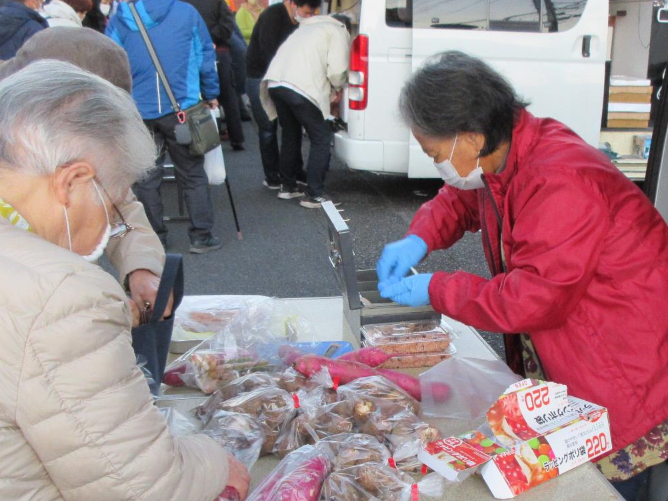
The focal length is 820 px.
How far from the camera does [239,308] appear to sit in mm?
2640

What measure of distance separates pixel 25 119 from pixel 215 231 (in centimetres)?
563

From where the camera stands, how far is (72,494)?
128 centimetres

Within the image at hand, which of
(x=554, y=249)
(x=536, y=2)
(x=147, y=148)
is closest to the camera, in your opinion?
(x=147, y=148)

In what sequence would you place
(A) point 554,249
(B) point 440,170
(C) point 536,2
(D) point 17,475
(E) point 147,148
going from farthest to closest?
(C) point 536,2, (B) point 440,170, (A) point 554,249, (E) point 147,148, (D) point 17,475

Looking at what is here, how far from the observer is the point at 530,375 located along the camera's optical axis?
7.57 feet

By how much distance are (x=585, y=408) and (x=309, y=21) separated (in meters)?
5.79

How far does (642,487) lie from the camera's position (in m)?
2.17

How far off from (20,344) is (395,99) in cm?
599

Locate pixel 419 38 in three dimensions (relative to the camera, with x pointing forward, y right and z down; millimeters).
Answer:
(6833, 707, -1706)

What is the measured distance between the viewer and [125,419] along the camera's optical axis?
1.28 meters

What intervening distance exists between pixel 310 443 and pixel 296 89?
555cm

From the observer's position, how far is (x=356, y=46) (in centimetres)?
688

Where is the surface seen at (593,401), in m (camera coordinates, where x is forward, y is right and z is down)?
(1.95, 0.64, 0.37)

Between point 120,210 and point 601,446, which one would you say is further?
point 120,210

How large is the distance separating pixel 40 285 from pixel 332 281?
15.0ft

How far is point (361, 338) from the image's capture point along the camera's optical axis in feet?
7.54

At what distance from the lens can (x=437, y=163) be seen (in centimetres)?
221

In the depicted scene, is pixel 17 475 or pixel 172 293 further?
pixel 172 293

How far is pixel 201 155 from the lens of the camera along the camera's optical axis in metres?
6.06

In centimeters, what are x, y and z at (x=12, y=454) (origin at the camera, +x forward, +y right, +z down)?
(123, -47, 30)

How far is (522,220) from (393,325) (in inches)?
22.1

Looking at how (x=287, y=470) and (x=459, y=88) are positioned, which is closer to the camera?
(x=287, y=470)
